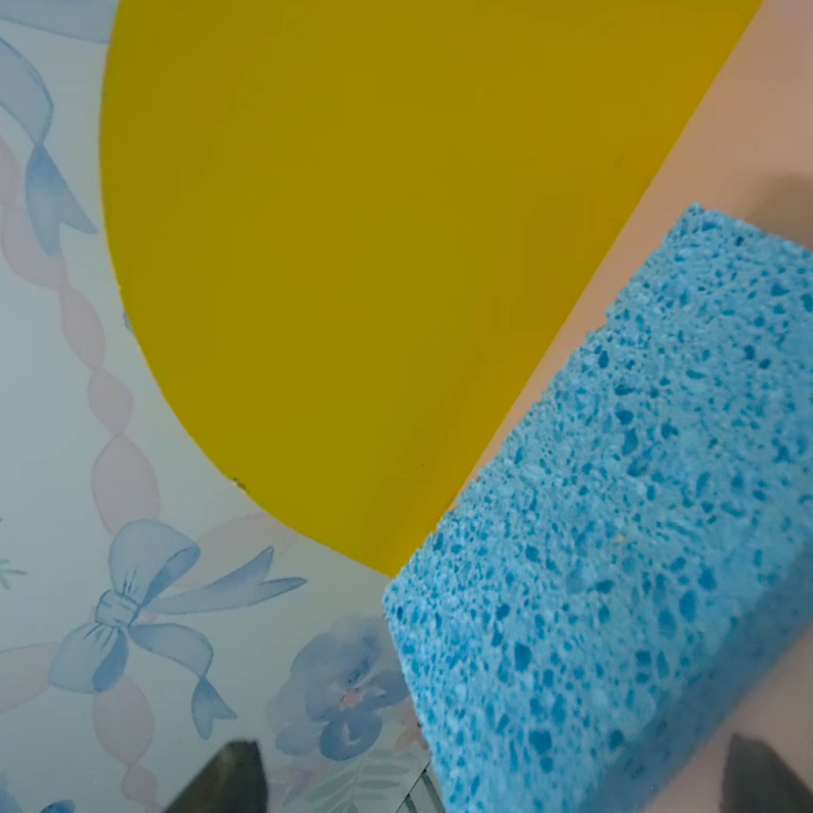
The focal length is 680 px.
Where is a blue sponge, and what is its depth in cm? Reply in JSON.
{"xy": [686, 496], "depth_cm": 12.5}
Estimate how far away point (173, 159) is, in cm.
14.4
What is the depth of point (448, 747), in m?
0.138
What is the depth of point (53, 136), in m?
0.414
